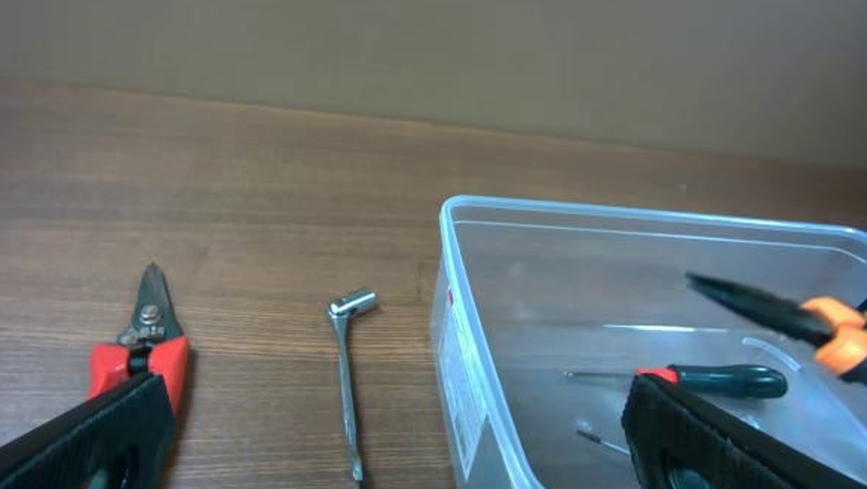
If a flash went off at the camera, which object would its light reach first, the wrench @ (360, 300) or the pliers @ (821, 321)?
The pliers.

If the camera were centred on the screwdriver @ (743, 381) and should pan to centre the wrench @ (360, 300), which pan direction would be an error, right or left?
Right.

If the aim is to nudge the wrench @ (360, 300) so it ends up further from the pliers @ (821, 321), should the gripper contact the wrench @ (360, 300) on its left or right side from the camera's perspective?
Right.

Hooking the screwdriver @ (743, 381) and towing it leftward across the picture would take it which way, away from the centre or toward the centre?
Toward the centre.

If a gradient fades the image to black at its bottom edge, which of the screwdriver @ (743, 381) or the wrench @ (360, 300) would be dimmed more?
The screwdriver.

